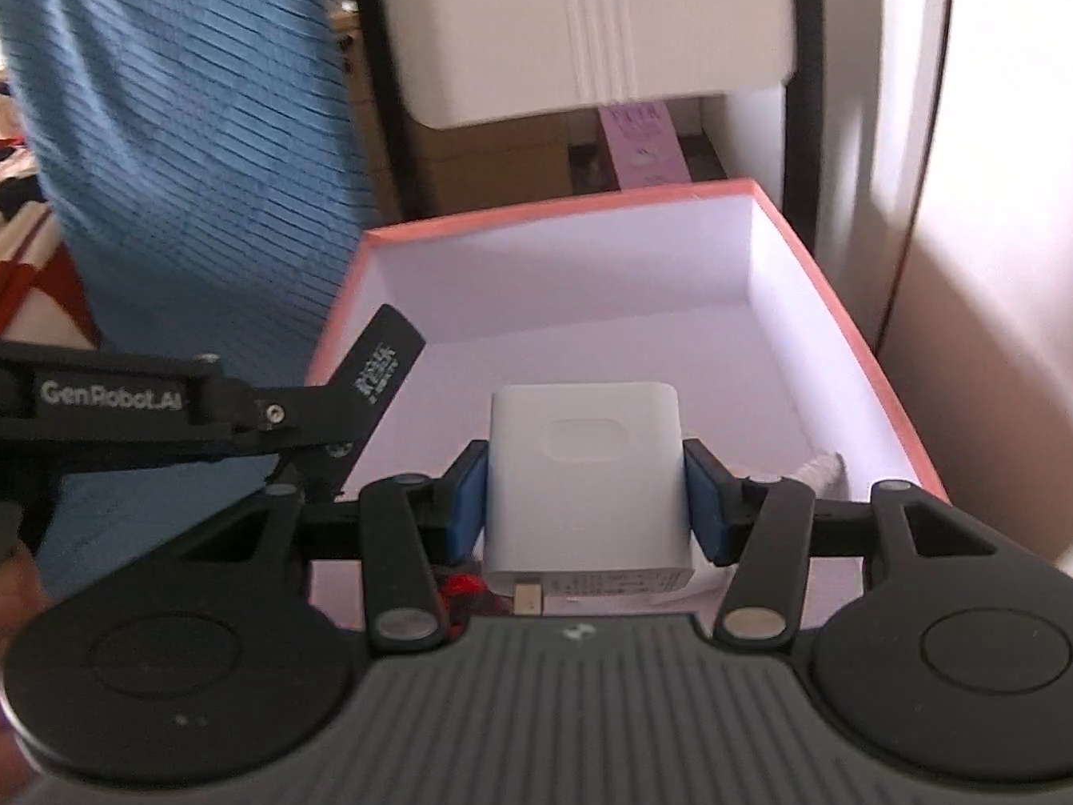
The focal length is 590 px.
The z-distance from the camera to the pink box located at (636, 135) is 116.2 cm.
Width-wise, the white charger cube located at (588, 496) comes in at 3.9 cm.
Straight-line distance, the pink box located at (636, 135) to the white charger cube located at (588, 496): 113.3 cm.
